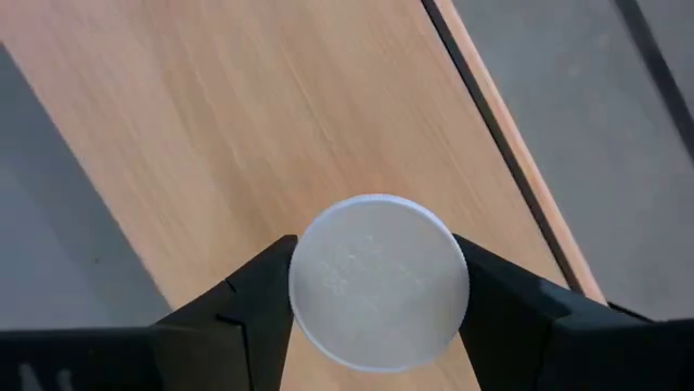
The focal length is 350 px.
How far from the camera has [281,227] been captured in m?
0.186

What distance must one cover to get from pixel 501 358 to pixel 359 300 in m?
0.034

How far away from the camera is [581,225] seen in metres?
1.124

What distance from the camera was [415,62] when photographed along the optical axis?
19.1 cm

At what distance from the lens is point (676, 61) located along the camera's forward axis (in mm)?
1140

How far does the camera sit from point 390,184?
0.192 metres

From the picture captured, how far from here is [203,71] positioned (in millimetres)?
179

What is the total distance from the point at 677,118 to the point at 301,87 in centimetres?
148.8

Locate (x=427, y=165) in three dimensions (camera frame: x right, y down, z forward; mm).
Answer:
(46, -16, 194)

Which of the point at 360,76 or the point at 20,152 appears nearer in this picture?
the point at 360,76

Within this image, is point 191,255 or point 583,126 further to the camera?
point 583,126

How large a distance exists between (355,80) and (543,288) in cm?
14.6

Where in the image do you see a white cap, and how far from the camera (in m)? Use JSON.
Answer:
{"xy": [324, 315], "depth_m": 0.085}

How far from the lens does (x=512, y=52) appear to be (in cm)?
106.9

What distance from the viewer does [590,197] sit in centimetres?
112.2

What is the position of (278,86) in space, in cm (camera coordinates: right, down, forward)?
(-3.5, -5.7, 18.3)

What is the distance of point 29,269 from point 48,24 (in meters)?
0.143

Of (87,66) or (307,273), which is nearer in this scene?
(307,273)
